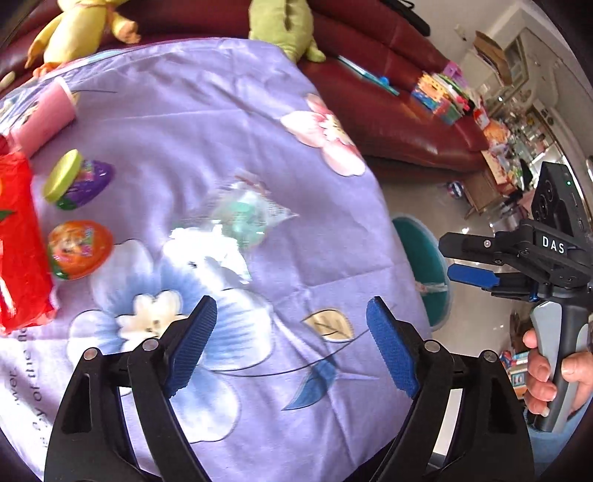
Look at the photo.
The camera is separated from the spot at (226, 415) by 5.0 inches.
Of the spot at (481, 259) and the spot at (215, 78), nearest the camera position is the spot at (481, 259).
The camera is separated from the spot at (335, 88) by 22.7 inches.
Along the viewing axis, the spot at (208, 54) lies beyond the spot at (148, 96) by 3.3 inches.
The spot at (450, 244) is at a depth of 5.4 inches.
Going straight from the spot at (215, 78) to the spot at (148, 96) covers 4.3 inches.
